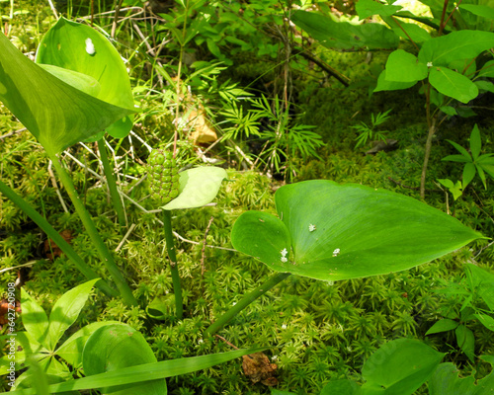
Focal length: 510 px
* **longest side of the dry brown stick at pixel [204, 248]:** 1.1 inches
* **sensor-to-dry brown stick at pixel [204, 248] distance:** 9.4 inches
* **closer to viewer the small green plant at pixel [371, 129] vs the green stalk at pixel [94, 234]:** The green stalk
